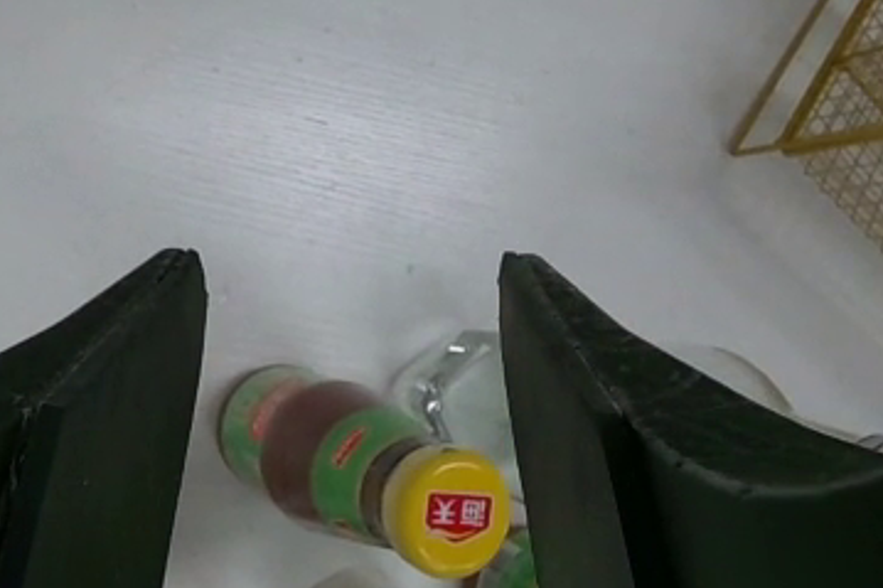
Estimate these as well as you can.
forward TCP travel left to the sauce bottle at (357, 463): 2.7cm
